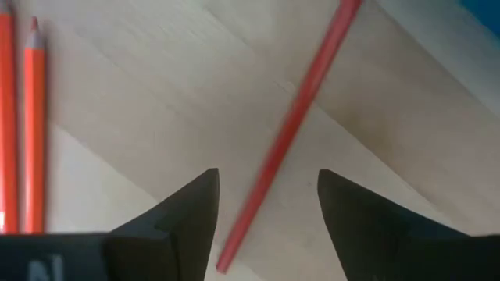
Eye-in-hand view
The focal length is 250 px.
If I wanted my jaws lined up with the orange pencil seen at (33, 49), how far would I slide sideways? Measure in cm. No need to be exact. Number only. Positive means right.
Answer: -12
Robot, how far forward along the tool axis is the orange pencil seen at (33, 49) from your fingertips? Measure in cm. No need to be exact. Number only.
Answer: 3
